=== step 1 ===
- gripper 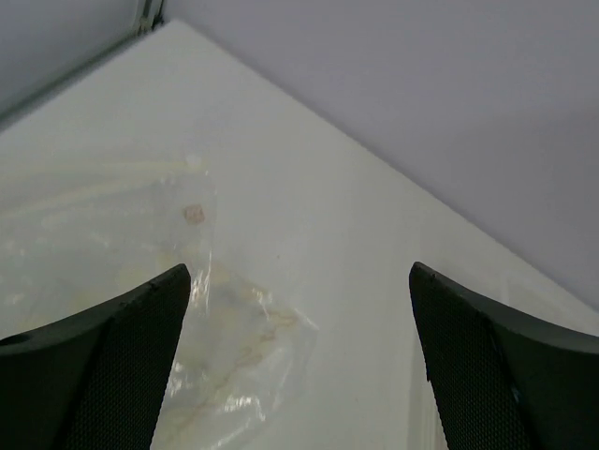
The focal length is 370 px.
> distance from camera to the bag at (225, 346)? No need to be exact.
14 inches
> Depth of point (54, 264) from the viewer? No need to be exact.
12 inches
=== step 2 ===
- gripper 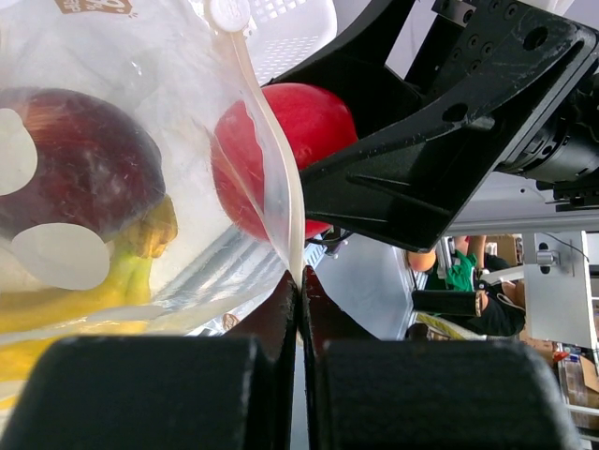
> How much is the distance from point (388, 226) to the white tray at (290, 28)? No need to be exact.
16 inches
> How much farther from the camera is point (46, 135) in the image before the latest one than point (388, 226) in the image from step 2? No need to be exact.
8 inches
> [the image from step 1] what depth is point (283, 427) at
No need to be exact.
13 inches
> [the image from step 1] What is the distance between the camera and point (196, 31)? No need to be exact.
24 inches
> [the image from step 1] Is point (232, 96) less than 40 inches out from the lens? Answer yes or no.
Yes
